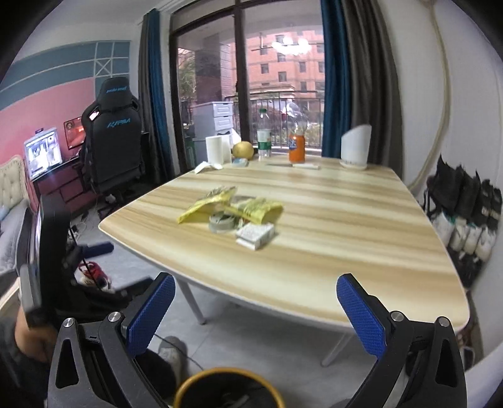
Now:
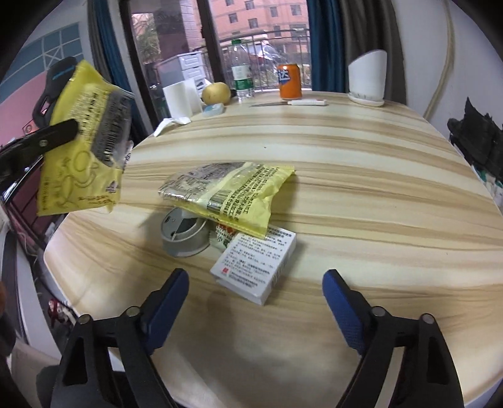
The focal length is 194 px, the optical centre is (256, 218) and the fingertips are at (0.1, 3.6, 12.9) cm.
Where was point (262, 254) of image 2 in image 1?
[258, 230]
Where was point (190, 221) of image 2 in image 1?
[227, 216]
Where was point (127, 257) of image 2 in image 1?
[180, 230]
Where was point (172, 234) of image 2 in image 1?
[216, 221]
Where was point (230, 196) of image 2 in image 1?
[248, 206]
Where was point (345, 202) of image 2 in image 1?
[307, 221]
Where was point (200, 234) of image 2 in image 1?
[231, 222]
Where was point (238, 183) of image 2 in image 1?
[251, 203]
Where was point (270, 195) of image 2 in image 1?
[266, 210]
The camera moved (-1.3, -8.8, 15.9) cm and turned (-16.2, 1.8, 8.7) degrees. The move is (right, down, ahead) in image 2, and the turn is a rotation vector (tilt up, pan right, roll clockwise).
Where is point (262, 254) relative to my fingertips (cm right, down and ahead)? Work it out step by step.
Match in image 1: (258, 230)
Lens distortion: small
Corrected for the turn = (258, 230) rotated by (16.2, -1.8, -8.7) degrees = (249, 175)
Shift in y = 175 - 254 = -79 px
Pixels from centre = 175 - 218 = -43 px
Depth = (focal length * move down - pixels from centre * move ahead) / shift = (194 * (-8.8) - (-43) * 15.9) / (-79) = (-1707.2 - (-683.7)) / (-79) = -1023.5 / (-79) = 13.0 cm
Right of the camera = (x - centre x) * depth / focal length = (262 - 256) * 13.0 / 194 = 0.4 cm
Down from the camera = (y - centre y) * depth / focal length = (254 - 218) * 13.0 / 194 = 2.4 cm
From the fingertips = (right, down, depth) - fingertips = (0.4, 2.4, 13.0) - (0.1, 3.6, 12.9) = (0.3, -1.2, 0.1) cm
Between the fingers? maybe
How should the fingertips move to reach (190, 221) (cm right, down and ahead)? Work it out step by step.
Match in image 1: (227, 216)
Lens distortion: small
Corrected for the turn = (227, 216) rotated by (16.2, -1.8, -8.7) degrees = (215, 165)
Shift in y = 165 - 221 = -56 px
Pixels from centre = 165 - 218 = -53 px
Depth = (focal length * move down - pixels from centre * move ahead) / shift = (194 * (-8.8) - (-53) * 15.9) / (-56) = (-1707.2 - (-842.7)) / (-56) = -864.5 / (-56) = 15.4 cm
Right of the camera ~ -5.5 cm
Down from the camera ~ 0.3 cm
From the fingertips = (right, down, depth) - fingertips = (-5.5, 0.3, 15.4) - (0.1, 3.6, 12.9) = (-5.6, -3.3, 2.5) cm
Between the fingers? no
